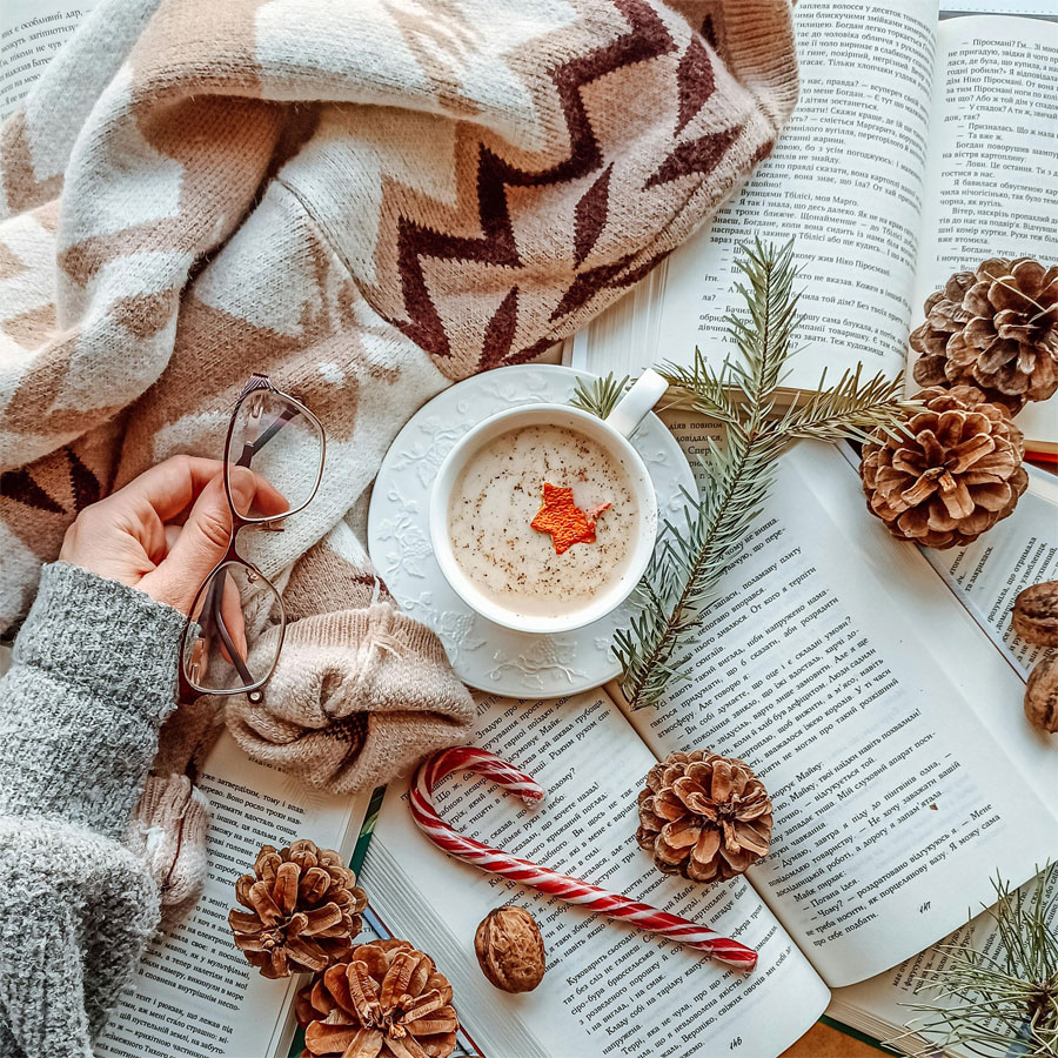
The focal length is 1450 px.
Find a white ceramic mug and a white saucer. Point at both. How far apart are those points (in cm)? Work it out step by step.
White ceramic mug: pixel (601, 436), depth ≈ 62.9 cm
White saucer: pixel (424, 576), depth ≈ 65.1 cm
Difference across the image ≈ 9.9 cm
Depth difference = 65.1 - 62.9 = 2.2 cm
Total distance = sqrt(difference across the image^2 + depth difference^2) = sqrt(9.9^2 + 2.2^2) = 10.1 cm
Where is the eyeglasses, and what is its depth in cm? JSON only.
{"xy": [236, 578], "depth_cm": 62.8}
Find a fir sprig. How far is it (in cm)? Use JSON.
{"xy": [737, 466], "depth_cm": 63.2}
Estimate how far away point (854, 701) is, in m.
0.663
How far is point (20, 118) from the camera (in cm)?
64.3
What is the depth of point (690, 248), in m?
0.669
